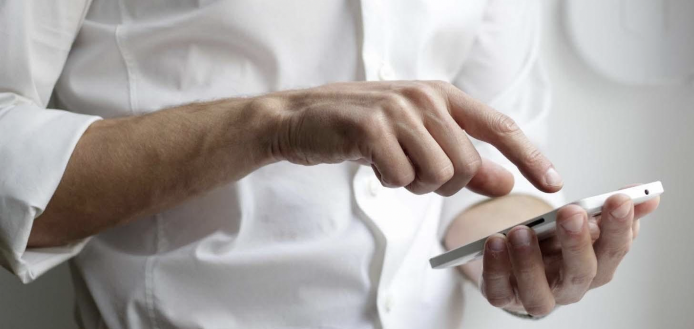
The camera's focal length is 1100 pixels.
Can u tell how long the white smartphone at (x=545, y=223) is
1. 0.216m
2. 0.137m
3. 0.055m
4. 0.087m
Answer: 2.
